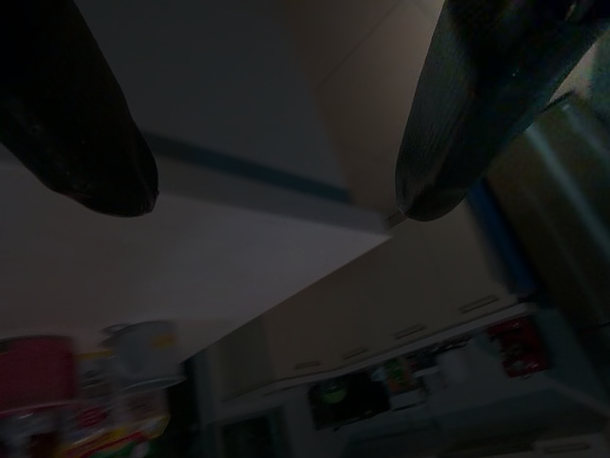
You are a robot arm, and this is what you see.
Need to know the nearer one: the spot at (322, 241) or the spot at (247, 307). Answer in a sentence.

In this photo, of the spot at (322, 241) and the spot at (247, 307), the one closer to the camera is the spot at (322, 241).

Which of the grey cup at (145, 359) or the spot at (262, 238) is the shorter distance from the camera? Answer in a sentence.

Comparing the grey cup at (145, 359) and the spot at (262, 238), the smaller distance from the camera belongs to the spot at (262, 238).

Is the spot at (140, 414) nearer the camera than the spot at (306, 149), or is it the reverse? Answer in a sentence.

Looking at the spot at (140, 414) and the spot at (306, 149), what sits nearer the lens is the spot at (306, 149).

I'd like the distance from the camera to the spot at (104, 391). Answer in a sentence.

The camera is separated from the spot at (104, 391) by 0.550 metres.

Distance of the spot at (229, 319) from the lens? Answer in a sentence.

The spot at (229, 319) appears at a camera distance of 0.609 metres.

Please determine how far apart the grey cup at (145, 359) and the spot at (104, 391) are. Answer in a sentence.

Between the grey cup at (145, 359) and the spot at (104, 391), the distance is 0.131 metres.

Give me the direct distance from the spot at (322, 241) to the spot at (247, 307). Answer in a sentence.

Taking depth into account, the spot at (322, 241) and the spot at (247, 307) are 0.208 metres apart.

